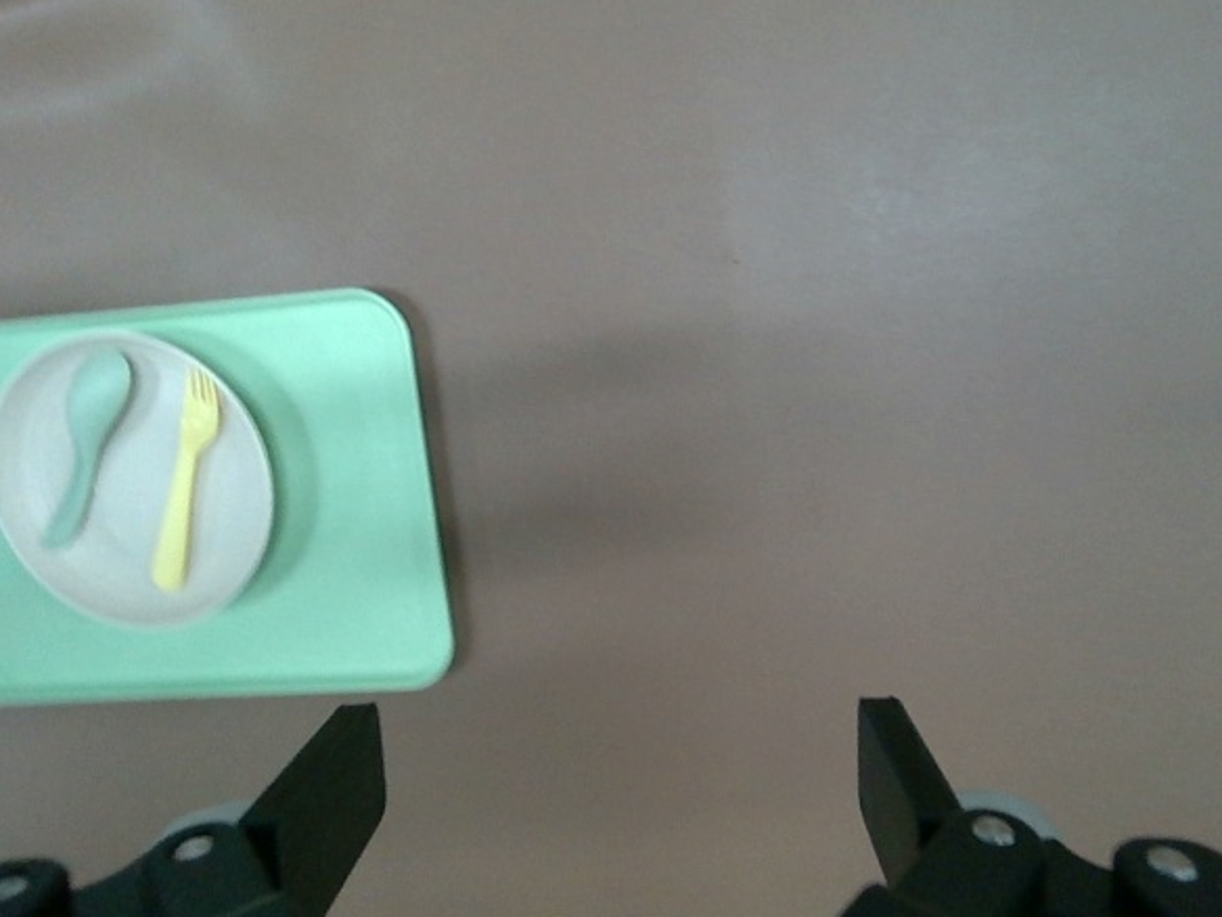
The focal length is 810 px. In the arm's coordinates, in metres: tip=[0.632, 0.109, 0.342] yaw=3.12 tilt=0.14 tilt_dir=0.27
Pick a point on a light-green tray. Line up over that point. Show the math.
Light-green tray: at (342, 612)
Spot straight below the gripper: (724, 428)
Offset right in the picture ≈ -0.256 m
Offset up in the picture ≈ -0.128 m
Picture right, in the arm's axes = (cos(yaw), sin(yaw)) = (cos(3.12), sin(3.12)) = (-1.000, 0.022)
Picture up, in the arm's axes = (-sin(yaw), cos(yaw)) = (-0.022, -1.000)
Move = offset right · picture right + offset up · picture up = -0.256 · (-1.000, 0.022) + (-0.128) · (-0.022, -1.000) = (0.259, 0.122) m
Goal = tip + move = (0.632, 0.109) + (0.259, 0.122) = (0.891, 0.231) m
Length of the move = √(0.259² + 0.122²) = 0.286 m
Lined up already (within 0.02 m)? 0.286 ≥ 0.02, so no
